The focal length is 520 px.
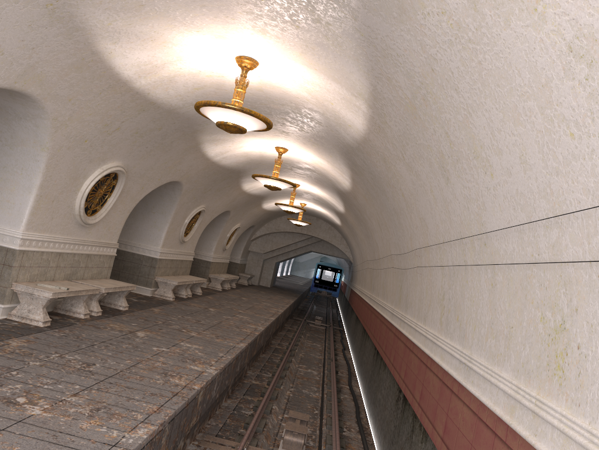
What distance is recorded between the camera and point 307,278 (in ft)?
203

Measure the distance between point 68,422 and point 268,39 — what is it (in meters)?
4.26

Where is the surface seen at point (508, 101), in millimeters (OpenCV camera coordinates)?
(1182, -698, 2939)

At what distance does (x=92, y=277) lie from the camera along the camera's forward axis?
974 cm

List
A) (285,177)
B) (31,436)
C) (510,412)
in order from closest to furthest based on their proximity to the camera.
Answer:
(510,412) < (31,436) < (285,177)

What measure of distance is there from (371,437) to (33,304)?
19.1ft

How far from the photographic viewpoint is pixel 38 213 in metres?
7.52

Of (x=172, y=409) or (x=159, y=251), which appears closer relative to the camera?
(x=172, y=409)

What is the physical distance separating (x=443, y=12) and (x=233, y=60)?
404 cm

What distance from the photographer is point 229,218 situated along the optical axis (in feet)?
61.5

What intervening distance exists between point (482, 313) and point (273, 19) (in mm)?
3433

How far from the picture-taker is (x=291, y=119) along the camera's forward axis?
8836mm

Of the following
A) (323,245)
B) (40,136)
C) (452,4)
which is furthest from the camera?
(323,245)

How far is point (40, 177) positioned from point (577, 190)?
22.5 ft

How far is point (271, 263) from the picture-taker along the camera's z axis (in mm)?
28082

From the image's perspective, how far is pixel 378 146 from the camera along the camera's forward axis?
676cm

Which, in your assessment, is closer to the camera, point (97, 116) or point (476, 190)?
point (476, 190)

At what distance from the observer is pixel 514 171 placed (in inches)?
125

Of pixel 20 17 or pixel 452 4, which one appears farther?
pixel 20 17

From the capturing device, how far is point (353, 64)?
16.8 ft

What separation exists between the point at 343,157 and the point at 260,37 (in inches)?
155

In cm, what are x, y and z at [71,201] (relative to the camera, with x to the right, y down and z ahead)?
(-363, -38, 826)

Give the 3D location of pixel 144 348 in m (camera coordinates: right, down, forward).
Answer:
(-2.18, 1.74, 7.29)
